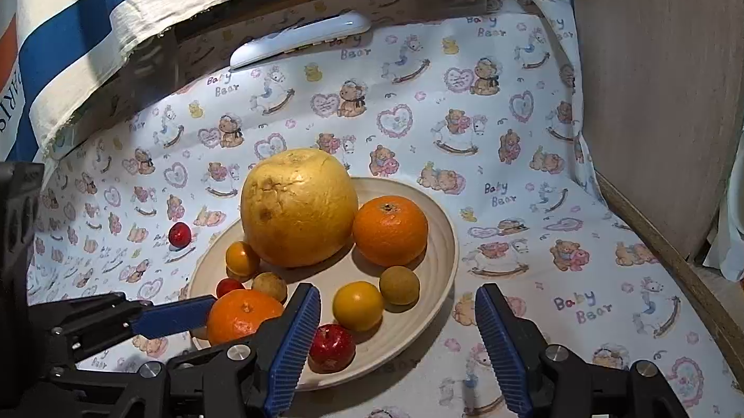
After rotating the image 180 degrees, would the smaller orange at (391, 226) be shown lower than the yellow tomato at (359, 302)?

yes

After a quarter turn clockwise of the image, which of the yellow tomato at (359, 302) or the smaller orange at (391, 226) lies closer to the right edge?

the smaller orange

